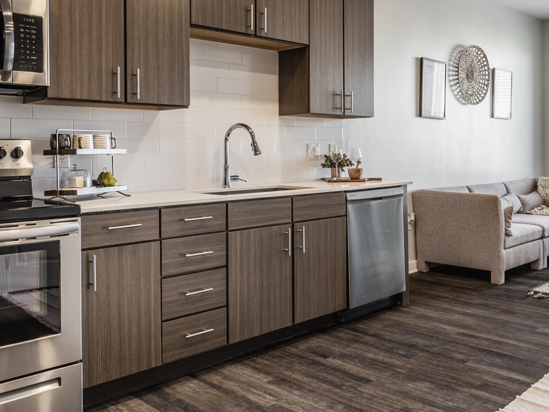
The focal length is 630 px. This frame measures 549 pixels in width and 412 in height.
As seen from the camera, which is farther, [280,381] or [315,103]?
[315,103]

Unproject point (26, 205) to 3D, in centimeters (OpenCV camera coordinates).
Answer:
(-93, 0, 252)

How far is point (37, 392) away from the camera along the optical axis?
2469mm

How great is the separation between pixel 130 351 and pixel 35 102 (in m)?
1.19

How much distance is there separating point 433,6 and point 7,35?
3.89 meters

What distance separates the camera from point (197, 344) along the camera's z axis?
302 cm

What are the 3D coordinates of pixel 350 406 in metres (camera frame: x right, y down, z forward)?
(0.31, 0.82, 2.55)

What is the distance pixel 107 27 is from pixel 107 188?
722 millimetres

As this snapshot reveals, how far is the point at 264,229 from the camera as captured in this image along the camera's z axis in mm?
3269

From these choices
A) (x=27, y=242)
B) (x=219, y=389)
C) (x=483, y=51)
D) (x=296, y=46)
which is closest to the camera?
(x=27, y=242)

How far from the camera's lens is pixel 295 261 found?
11.3 feet

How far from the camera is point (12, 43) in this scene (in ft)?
8.55

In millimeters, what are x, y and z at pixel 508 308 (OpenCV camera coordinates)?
(1528, 674, 3979)

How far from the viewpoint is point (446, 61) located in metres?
5.62

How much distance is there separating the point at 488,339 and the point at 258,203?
4.79ft

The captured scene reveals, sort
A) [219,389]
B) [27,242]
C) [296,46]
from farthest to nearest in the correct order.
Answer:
1. [296,46]
2. [219,389]
3. [27,242]

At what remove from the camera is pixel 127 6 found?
9.79ft

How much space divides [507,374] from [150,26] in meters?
2.34

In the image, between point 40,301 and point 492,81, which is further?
point 492,81

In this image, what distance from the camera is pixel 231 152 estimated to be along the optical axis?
388 cm

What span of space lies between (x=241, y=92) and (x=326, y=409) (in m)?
2.10

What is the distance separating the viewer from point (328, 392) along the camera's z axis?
8.87ft

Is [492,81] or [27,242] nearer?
[27,242]
